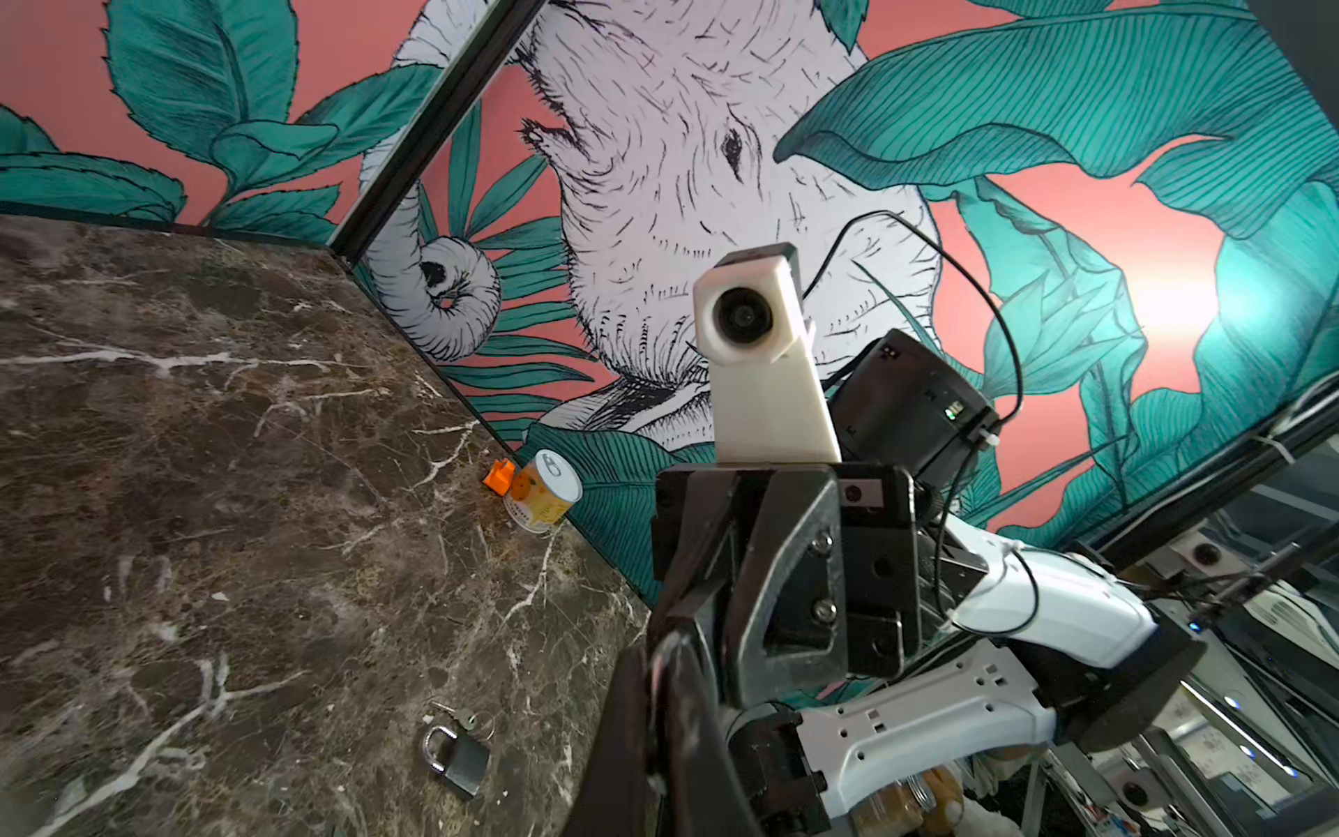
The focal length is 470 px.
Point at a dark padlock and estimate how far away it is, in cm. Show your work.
Pixel: (457, 762)
Opposite edges: (422, 738), (482, 777)
Apparent size = √((482 - 422)² + (777 - 738)²) = 72 px
Real size ≈ 5.1 cm
Depth = focal length · real size / apparent size = 470 · 5.1 / 72 = 33.3 cm
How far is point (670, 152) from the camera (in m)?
0.62
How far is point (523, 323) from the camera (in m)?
0.70
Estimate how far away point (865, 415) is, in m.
0.24
